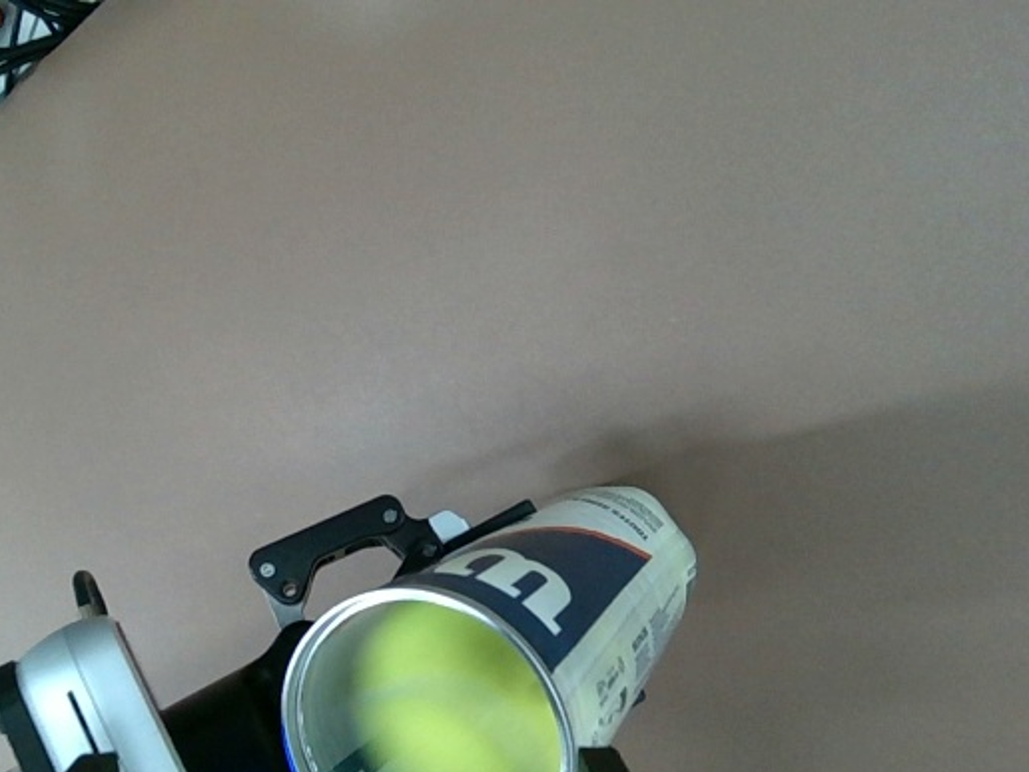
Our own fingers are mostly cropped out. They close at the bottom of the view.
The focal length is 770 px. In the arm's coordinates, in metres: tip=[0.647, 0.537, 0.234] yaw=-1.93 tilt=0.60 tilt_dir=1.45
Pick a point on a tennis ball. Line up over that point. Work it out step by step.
Tennis ball: at (451, 703)
Where the gripper would land: (424, 701)
Error right in the image: about 0.006 m
Error up in the image: about 0.000 m
Image right, in the arm's axes = (cos(yaw), sin(yaw)) = (cos(-1.93), sin(-1.93)) = (-0.352, -0.936)
Image up, in the arm's axes = (-sin(yaw), cos(yaw)) = (0.936, -0.352)
Move = error right * image right + error up * image up = 0.006 * (-0.352, -0.936) + 0.000 * (0.936, -0.352) = (-0.002, -0.006) m
New position = tip + move = (0.647, 0.537) + (-0.002, -0.006) = (0.645, 0.531) m
Distance to move = sqrt((-0.002)^2 + (-0.006)^2) = 0.006 m
Lined up to begin with (within 0.02 m)? 0.006 < 0.02, so yes
